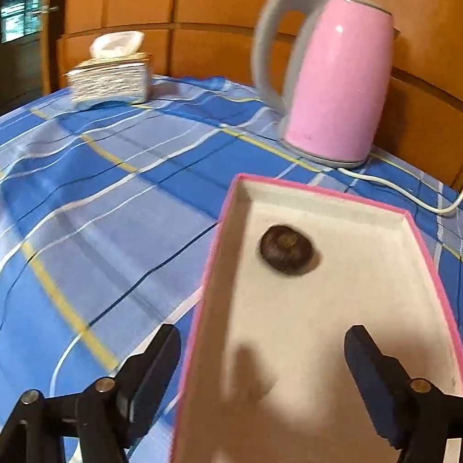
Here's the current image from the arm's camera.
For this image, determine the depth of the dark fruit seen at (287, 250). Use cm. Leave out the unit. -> 21.5
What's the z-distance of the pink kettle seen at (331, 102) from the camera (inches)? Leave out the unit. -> 12.3
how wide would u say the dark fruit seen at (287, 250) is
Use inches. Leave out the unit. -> 1.7
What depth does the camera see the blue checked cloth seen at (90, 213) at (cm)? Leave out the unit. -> 24.3
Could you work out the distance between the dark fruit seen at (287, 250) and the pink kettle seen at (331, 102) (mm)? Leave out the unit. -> 223
